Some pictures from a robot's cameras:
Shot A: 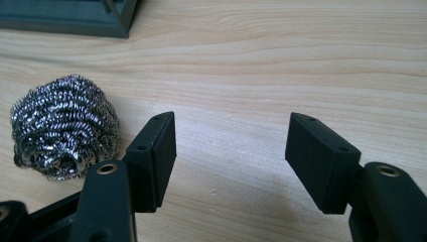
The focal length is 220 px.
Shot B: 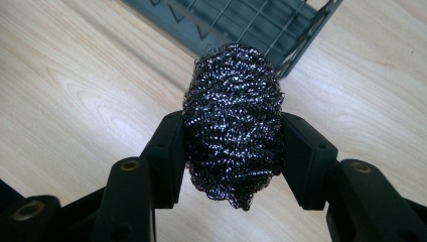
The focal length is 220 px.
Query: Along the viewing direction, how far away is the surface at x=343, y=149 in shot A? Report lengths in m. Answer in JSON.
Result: {"answer_m": 0.070}
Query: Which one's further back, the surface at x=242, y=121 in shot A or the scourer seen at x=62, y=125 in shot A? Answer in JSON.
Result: {"answer": "surface at x=242, y=121 in shot A"}
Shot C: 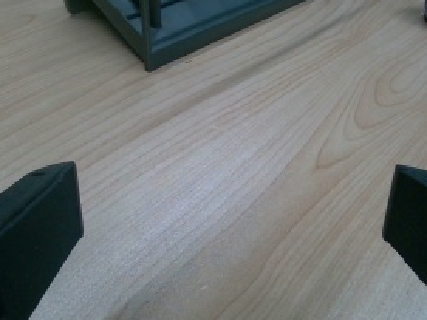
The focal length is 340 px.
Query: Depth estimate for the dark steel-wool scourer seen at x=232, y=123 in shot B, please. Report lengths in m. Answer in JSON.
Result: {"answer_m": 0.078}
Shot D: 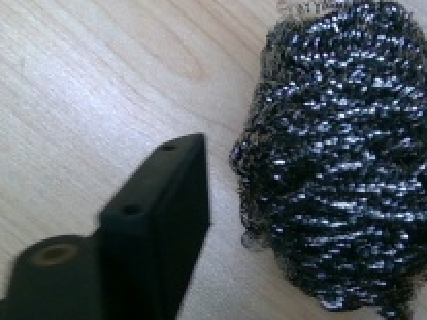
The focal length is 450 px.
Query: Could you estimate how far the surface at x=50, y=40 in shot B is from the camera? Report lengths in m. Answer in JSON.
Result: {"answer_m": 0.252}
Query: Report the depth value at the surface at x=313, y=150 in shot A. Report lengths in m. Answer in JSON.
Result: {"answer_m": 0.080}
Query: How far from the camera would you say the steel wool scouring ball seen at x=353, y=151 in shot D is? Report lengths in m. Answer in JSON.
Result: {"answer_m": 0.082}
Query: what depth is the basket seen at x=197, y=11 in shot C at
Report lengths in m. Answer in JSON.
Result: {"answer_m": 0.230}
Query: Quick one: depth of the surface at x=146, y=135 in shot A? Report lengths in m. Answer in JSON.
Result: {"answer_m": 0.079}
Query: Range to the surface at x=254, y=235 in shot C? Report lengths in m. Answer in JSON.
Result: {"answer_m": 0.142}
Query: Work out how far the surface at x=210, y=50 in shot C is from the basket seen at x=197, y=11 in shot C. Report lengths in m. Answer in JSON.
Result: {"answer_m": 0.028}
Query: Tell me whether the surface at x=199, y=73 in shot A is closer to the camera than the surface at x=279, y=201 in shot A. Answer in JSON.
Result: {"answer": false}
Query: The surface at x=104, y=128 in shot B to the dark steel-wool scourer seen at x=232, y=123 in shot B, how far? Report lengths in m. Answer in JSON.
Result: {"answer_m": 0.216}
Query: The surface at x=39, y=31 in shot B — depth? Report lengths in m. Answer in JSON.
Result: {"answer_m": 0.253}
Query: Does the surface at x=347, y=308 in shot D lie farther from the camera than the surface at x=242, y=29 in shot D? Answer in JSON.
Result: {"answer": false}
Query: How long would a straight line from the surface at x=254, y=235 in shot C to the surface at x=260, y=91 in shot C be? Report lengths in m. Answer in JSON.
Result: {"answer_m": 0.099}
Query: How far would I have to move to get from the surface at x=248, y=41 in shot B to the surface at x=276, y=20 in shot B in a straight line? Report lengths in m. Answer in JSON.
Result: {"answer_m": 0.033}
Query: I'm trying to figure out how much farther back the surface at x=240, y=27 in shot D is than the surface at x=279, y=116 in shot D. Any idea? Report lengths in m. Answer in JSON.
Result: {"answer_m": 0.053}
